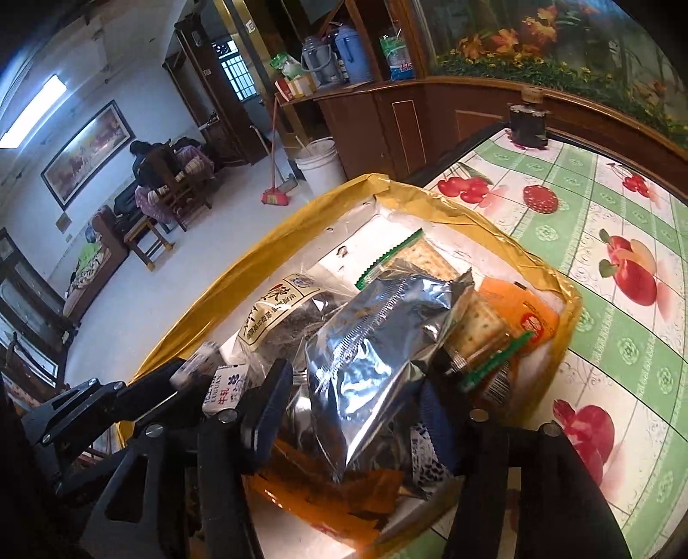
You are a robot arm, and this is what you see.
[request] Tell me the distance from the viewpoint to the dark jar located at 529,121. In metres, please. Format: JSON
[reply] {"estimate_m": 0.243}
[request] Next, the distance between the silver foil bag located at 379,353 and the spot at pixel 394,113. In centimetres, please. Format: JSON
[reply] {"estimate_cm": 127.6}
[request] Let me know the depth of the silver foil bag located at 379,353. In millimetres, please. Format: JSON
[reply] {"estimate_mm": 102}
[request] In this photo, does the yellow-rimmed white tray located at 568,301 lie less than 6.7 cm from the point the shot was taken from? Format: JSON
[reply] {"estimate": false}
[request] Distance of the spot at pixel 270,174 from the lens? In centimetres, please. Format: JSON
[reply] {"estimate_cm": 254.1}
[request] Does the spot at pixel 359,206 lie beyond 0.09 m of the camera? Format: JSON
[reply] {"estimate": true}
